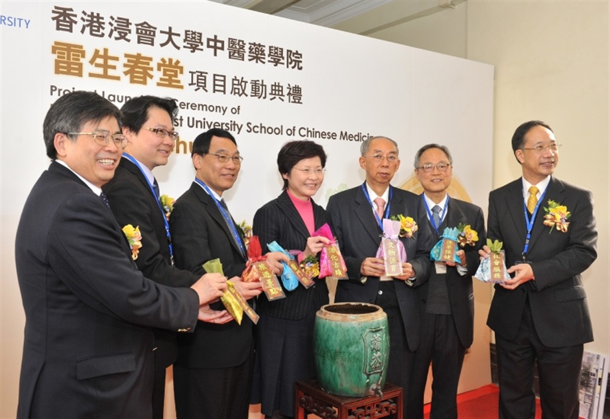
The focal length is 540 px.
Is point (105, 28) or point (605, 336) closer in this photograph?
point (105, 28)

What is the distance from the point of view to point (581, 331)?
2760mm

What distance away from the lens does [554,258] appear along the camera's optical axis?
272 cm

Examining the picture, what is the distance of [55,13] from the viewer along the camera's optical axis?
2.54 meters

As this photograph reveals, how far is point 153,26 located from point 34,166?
93 centimetres

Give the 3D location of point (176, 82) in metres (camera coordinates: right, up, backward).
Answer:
(-0.69, 0.68, -2.88)

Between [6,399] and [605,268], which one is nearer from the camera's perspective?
[6,399]

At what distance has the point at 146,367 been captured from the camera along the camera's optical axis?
171 centimetres

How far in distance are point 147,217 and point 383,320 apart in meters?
1.04

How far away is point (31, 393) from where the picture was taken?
152 centimetres

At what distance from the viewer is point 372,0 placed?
5.56 metres

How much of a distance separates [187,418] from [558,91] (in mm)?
3393

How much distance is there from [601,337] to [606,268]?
479 mm

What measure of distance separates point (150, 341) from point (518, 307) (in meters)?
1.96

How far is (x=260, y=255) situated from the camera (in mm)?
2213

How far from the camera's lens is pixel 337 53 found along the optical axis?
11.6ft

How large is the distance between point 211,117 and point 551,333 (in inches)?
84.0

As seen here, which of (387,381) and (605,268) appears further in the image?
(605,268)

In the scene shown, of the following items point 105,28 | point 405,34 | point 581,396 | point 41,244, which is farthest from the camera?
point 405,34

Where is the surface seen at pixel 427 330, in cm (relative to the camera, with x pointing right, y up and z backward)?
(67, -66, -294)

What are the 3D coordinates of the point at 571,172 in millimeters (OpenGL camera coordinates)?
(1904, 268, -3850)

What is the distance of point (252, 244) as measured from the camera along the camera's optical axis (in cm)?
220

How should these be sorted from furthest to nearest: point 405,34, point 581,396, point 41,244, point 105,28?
point 405,34
point 581,396
point 105,28
point 41,244
